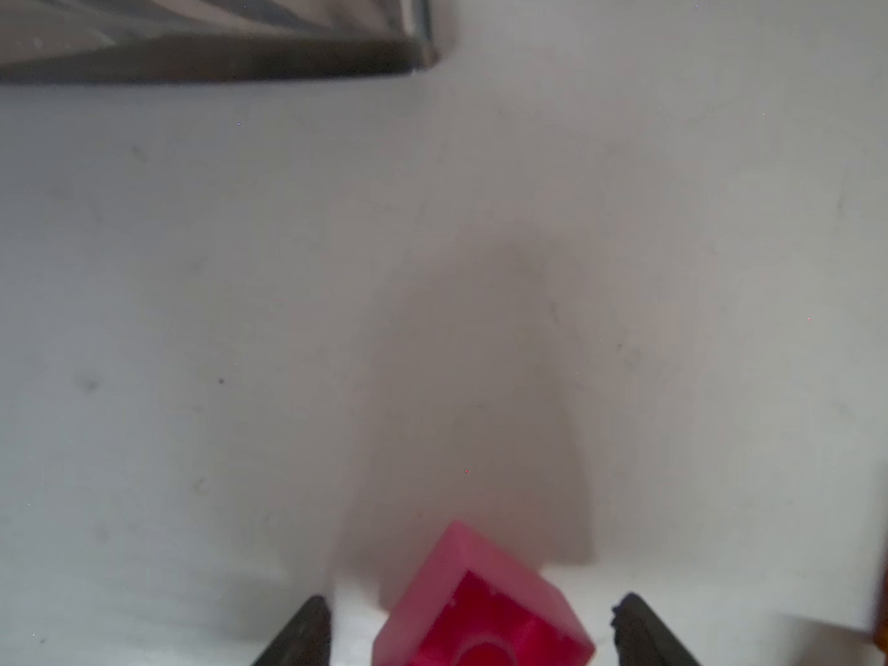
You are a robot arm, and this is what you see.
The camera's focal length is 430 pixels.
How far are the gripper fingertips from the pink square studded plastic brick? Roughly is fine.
Roughly 13 mm.

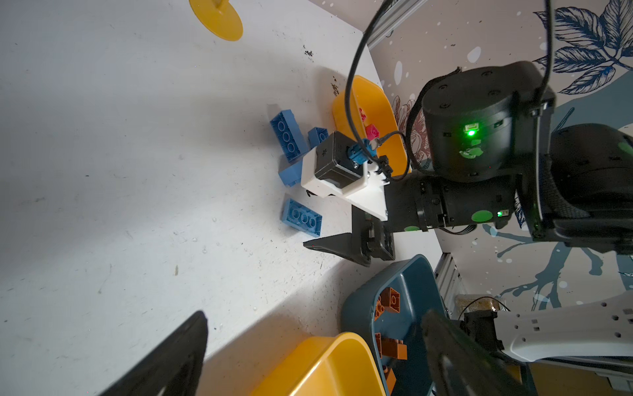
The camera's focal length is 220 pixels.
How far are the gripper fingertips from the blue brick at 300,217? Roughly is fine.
Roughly 218 mm.

